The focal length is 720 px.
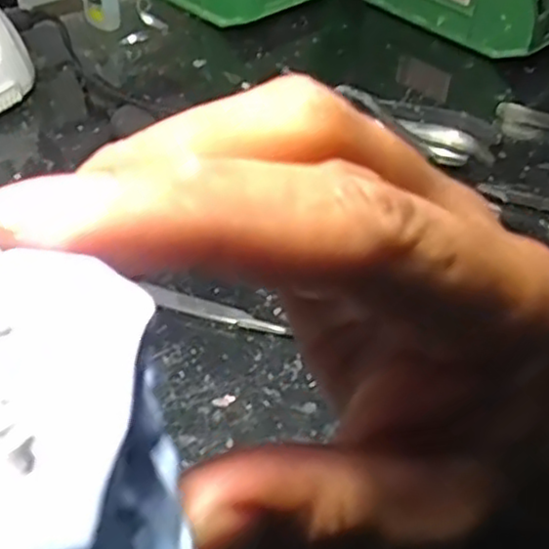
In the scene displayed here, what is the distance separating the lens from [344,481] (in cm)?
11.0

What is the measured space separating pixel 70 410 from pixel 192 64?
535 millimetres

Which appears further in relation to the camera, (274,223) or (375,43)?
(375,43)

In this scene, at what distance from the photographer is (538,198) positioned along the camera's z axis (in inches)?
17.35

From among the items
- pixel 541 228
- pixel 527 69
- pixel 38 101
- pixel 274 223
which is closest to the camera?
pixel 274 223

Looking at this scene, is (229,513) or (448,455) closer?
(229,513)

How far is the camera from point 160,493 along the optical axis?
82 mm

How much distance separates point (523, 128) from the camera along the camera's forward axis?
1.690ft

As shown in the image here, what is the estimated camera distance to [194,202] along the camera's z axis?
86 mm

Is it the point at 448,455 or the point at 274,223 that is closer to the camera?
the point at 274,223

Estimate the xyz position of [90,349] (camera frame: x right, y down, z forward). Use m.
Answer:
(-0.016, 0.007, 0.063)

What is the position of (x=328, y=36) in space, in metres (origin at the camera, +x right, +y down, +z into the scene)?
(0.046, -0.203, 0.610)

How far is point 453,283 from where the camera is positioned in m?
0.107

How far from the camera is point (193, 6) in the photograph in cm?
61.7

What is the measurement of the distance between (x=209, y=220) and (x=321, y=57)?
0.528 meters

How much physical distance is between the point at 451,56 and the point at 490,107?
3.81 inches

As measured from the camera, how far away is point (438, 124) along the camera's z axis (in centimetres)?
50.7

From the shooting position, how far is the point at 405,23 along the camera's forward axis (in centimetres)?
62.9

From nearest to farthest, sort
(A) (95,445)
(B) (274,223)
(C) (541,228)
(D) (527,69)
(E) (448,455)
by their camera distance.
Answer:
1. (A) (95,445)
2. (B) (274,223)
3. (E) (448,455)
4. (C) (541,228)
5. (D) (527,69)

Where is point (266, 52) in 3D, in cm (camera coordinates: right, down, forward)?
(-0.7, -17.9, 57.6)

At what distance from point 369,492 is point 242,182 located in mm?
54

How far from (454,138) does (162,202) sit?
0.450m

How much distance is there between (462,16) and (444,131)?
0.153 meters
